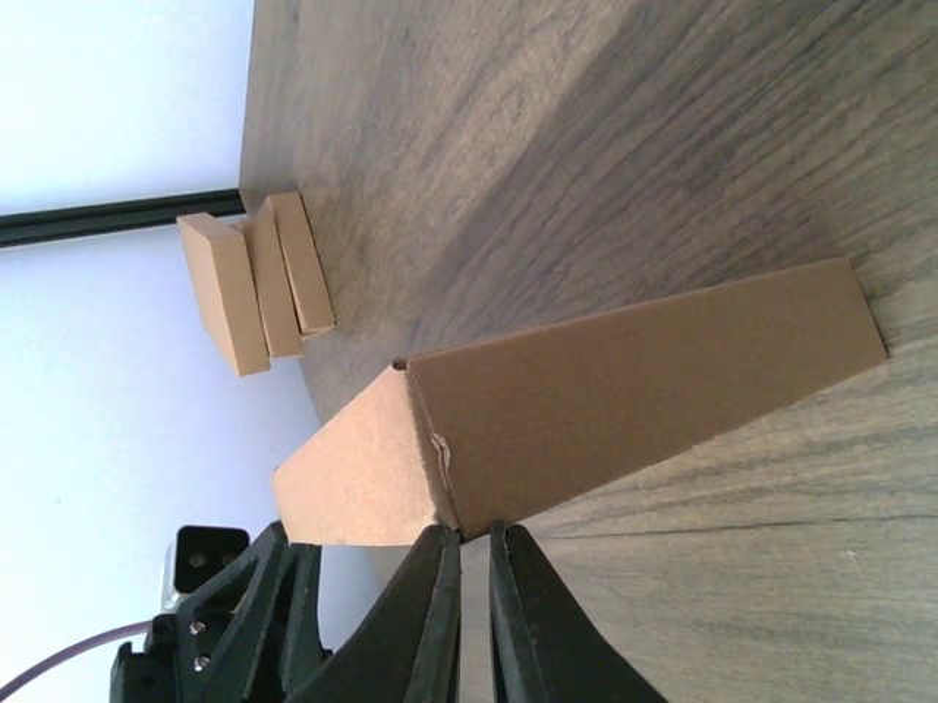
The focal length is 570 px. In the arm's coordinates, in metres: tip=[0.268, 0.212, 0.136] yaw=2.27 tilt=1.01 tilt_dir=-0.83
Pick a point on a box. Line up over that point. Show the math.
Box: pixel (474, 435)
Where the gripper would land: (873, 366)
Gap right in the image ≈ -0.007 m
Gap up in the image ≈ 0.018 m (measured in the arm's xy plane; from this camera angle, the point appears below the landing spot)
Image right, in the arm's axes = (cos(yaw), sin(yaw)) = (cos(2.27), sin(2.27)) = (-0.644, 0.765)
Image up, in the arm's axes = (-sin(yaw), cos(yaw)) = (-0.765, -0.644)
Move = gap right × image right + gap up × image up = -0.007 × (-0.644, 0.765) + 0.018 × (-0.765, -0.644) = (-0.009, -0.017) m
Goal = tip + move = (0.268, 0.212) + (-0.009, -0.017) = (0.259, 0.195) m
Length of the move = √((-0.009)² + (-0.017)²) = 0.019 m
Already lined up (within 0.02 m)? 0.019 < 0.02, so yes
